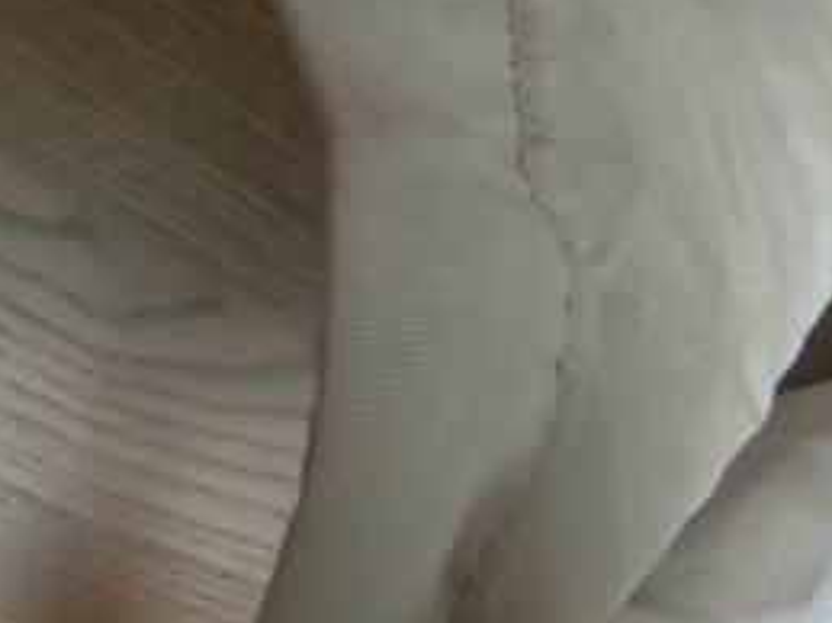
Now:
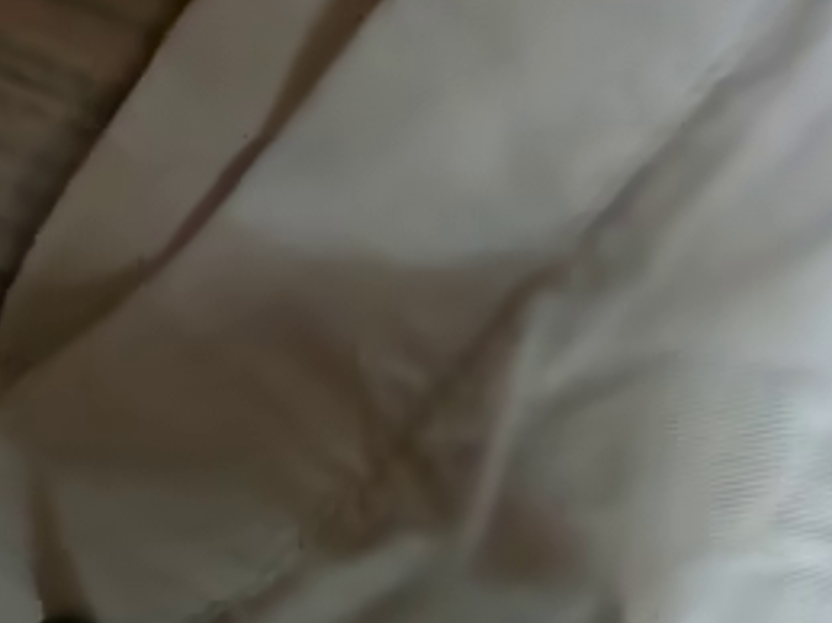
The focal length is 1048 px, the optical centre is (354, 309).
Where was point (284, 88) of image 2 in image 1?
out of view
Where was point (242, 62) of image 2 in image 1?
out of view
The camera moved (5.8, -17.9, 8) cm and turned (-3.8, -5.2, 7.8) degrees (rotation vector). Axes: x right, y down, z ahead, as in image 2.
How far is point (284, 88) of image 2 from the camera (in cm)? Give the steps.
Match in image 1: out of view, so can't triangulate
Estimated depth ≈ 10.3 cm
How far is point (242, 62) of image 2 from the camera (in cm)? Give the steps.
Match in image 1: out of view, so can't triangulate
Estimated depth ≈ 10.1 cm
